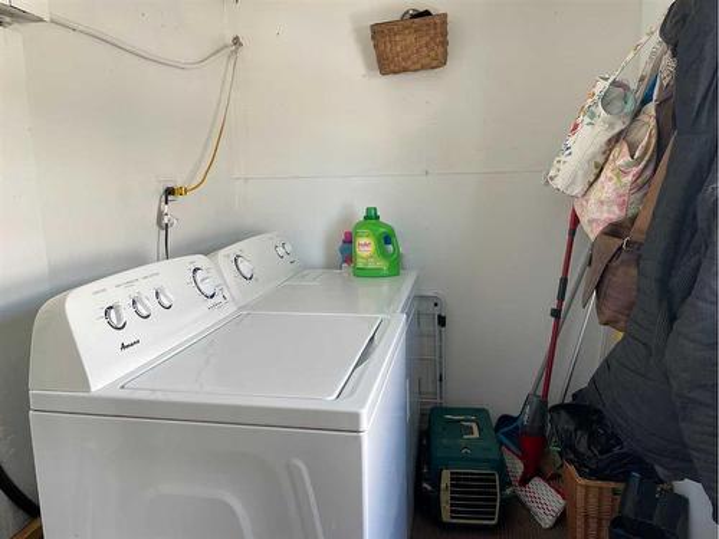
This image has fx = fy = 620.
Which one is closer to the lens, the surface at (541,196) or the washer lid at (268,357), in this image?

the washer lid at (268,357)

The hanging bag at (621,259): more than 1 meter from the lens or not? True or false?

true

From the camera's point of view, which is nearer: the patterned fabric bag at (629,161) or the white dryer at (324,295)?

the patterned fabric bag

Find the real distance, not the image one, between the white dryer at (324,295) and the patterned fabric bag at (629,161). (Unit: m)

1.02 meters

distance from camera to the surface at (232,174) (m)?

2.67 meters

